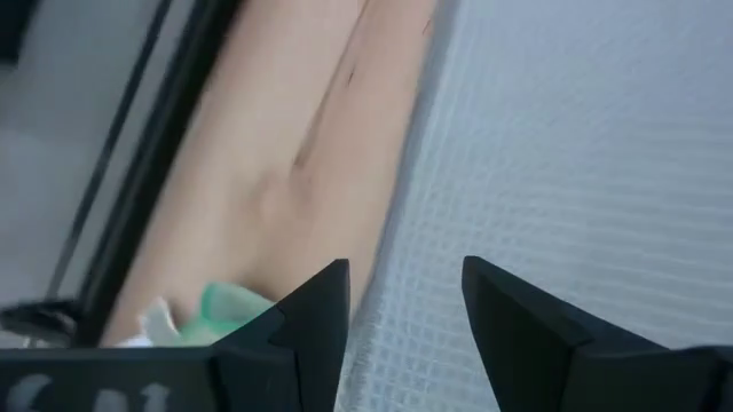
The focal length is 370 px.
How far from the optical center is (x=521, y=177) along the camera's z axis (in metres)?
0.184

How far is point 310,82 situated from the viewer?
23.4cm

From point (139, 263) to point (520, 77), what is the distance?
28.4 cm

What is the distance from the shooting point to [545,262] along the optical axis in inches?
6.95

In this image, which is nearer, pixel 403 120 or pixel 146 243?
pixel 403 120

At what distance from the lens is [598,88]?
175 mm

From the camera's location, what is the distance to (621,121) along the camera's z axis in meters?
0.170

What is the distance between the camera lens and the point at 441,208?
7.75 inches

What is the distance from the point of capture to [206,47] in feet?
0.847

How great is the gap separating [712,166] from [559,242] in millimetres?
68

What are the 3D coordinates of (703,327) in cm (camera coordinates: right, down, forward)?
(13.9, 4.9, 15.3)

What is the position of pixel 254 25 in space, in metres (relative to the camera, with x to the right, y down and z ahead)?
(-0.080, -0.128, 0.256)

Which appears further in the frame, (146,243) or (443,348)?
(146,243)

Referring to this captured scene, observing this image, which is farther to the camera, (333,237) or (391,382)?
(333,237)

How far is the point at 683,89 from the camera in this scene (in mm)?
163

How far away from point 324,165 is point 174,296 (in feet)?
0.474

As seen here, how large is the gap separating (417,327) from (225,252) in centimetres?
13.6

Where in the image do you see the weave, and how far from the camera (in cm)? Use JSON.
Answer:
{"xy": [561, 137], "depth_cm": 17.9}
